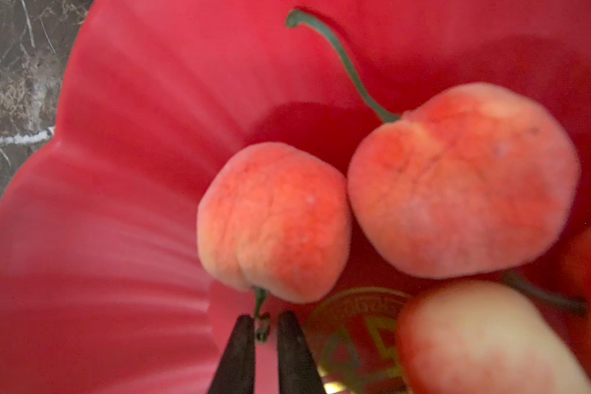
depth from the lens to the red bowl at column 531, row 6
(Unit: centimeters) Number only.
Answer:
5.5
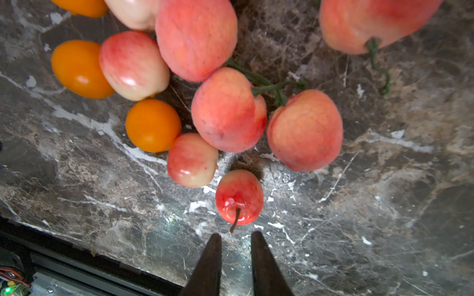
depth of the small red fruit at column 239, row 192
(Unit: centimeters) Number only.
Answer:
10.7
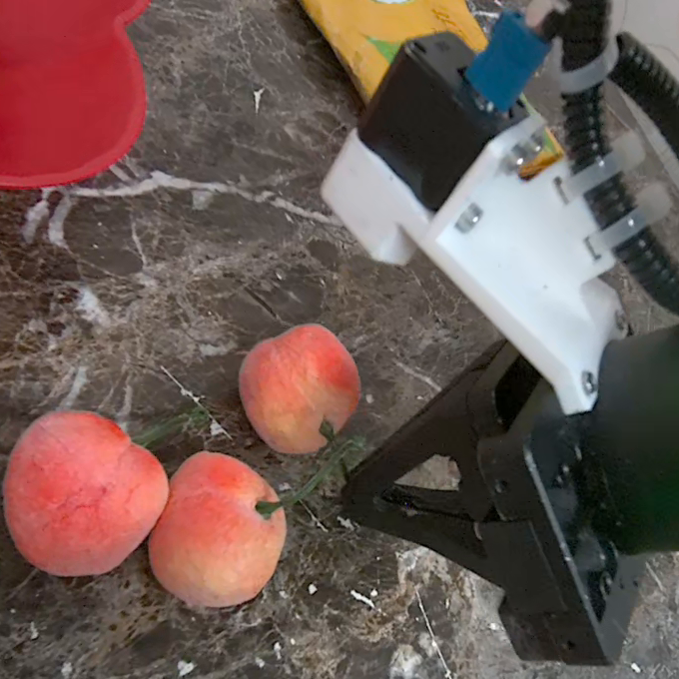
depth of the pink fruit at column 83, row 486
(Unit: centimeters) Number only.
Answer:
17.3
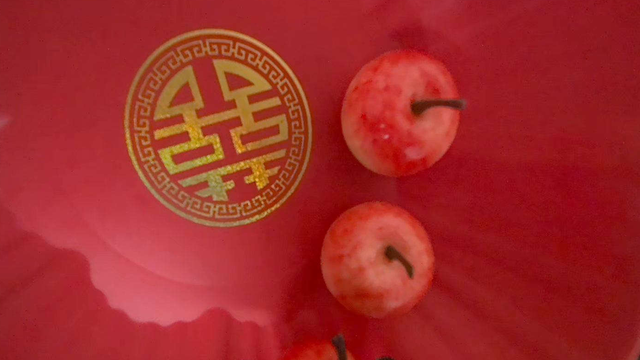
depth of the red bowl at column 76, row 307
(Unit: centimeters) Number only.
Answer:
9.8
